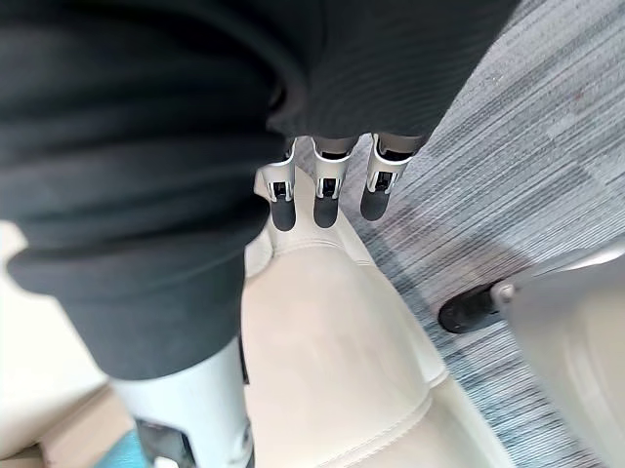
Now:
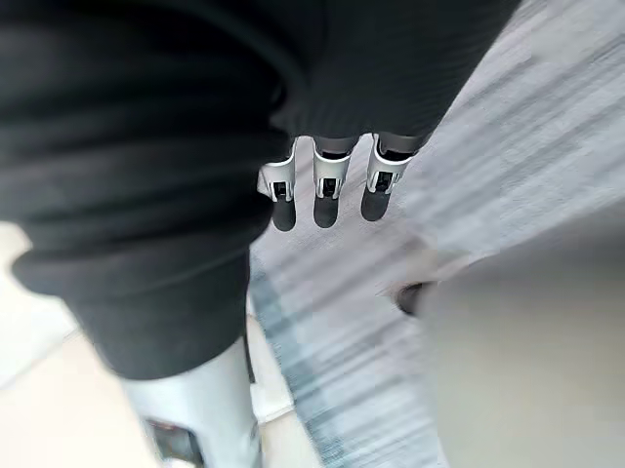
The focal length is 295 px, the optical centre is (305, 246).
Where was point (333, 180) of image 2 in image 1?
on the gripper
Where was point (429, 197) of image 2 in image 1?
[575, 120]
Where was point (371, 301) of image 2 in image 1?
[505, 251]
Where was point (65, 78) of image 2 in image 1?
on the gripper
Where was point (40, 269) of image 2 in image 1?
on the gripper
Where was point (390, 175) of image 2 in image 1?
on the gripper
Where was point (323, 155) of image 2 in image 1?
on the gripper
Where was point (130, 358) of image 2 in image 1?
on the gripper
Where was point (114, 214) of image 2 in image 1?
on the gripper
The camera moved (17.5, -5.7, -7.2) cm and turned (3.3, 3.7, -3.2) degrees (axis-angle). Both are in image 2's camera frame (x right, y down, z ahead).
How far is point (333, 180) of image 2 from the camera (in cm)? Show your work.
Match in image 1: it moves with the camera, so can't triangulate
Estimated depth ≈ 15.3 cm
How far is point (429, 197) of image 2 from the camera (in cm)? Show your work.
Match in image 1: (575, 120)
Lens distortion: small
Corrected for the turn = (575, 120) rotated by (-3.3, -3.7, 3.2) degrees = (543, 159)
Parallax in x = 543 − 429 = 114 px
Pixels from centre = 543 − 305 = 238 px
Depth = (focal length × move right − pixels from centre × move ahead) / parallax = (295 × 17.5 − 238 × (-7.2)) / 114 = (5162.5 − (-1713.6)) / 114 = 6876.1 / 114 = 60.3 cm
